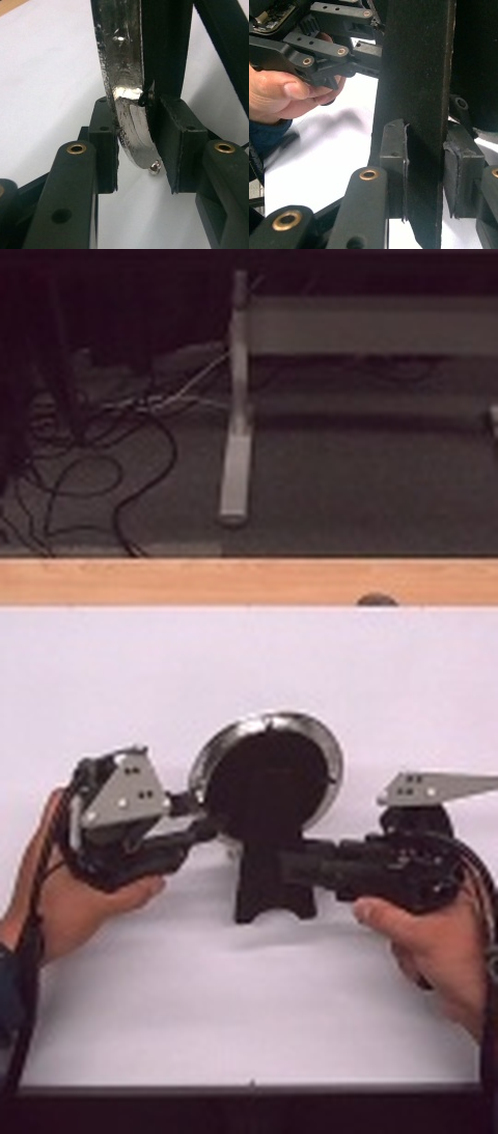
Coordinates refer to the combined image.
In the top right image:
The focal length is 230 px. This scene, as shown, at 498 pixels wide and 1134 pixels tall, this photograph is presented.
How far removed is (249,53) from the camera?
0.607 feet

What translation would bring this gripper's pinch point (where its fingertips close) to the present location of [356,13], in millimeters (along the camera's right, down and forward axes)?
(-37, -94, 69)

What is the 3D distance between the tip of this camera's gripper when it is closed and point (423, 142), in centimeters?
2.5

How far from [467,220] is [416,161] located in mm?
68

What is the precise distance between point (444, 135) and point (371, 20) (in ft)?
0.432

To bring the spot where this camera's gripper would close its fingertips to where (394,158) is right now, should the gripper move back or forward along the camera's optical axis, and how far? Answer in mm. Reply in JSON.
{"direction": "back", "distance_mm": 39}

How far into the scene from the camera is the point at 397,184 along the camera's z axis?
0.236ft

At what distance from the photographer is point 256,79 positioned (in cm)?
20.4

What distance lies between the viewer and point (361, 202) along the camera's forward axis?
0.057 m

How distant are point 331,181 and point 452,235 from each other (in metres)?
0.125

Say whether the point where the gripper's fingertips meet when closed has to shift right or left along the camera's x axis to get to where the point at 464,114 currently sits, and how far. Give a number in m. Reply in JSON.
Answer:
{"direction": "right", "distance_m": 0.029}

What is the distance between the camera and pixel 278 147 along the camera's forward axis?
316 millimetres

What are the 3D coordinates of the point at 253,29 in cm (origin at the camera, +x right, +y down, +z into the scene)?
(-8.8, -7.0, 17.9)

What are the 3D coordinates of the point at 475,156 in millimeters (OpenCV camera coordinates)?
(31, 10, 65)

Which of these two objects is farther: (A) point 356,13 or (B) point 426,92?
(A) point 356,13

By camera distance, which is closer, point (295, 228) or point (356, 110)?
point (295, 228)

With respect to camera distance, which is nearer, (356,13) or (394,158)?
(394,158)

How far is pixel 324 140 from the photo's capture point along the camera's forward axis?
26.9cm

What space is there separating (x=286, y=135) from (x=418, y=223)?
275 millimetres

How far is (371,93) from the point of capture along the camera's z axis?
0.910 feet

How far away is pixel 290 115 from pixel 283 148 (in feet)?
0.201

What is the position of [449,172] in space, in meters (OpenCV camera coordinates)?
(0.026, 0.016, 0.073)

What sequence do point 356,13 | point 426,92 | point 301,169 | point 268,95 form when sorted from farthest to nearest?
point 301,169
point 268,95
point 356,13
point 426,92

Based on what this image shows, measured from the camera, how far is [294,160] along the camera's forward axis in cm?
27.7

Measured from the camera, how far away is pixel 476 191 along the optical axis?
0.064m

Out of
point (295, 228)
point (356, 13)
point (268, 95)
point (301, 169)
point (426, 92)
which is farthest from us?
point (301, 169)

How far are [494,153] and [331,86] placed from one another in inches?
5.63
